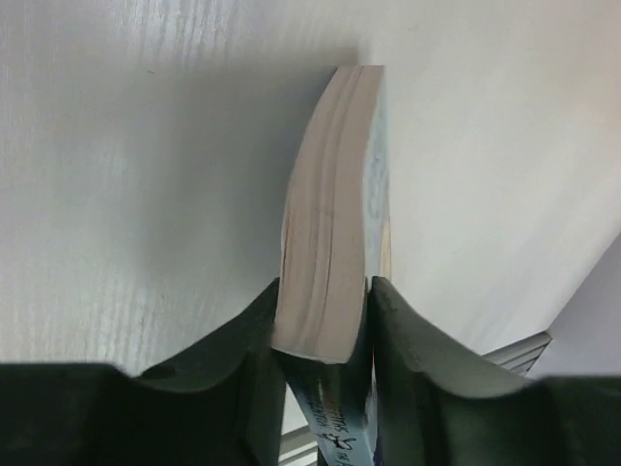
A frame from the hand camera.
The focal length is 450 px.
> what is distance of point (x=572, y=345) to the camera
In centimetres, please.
67.8 centimetres.
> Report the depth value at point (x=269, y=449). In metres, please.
0.091 metres.
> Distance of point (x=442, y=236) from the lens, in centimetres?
31.5 centimetres.
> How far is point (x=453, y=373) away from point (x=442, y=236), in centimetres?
25.5 centimetres.
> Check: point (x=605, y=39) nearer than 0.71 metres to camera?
Yes.
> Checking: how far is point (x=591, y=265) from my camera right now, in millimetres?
586 millimetres.
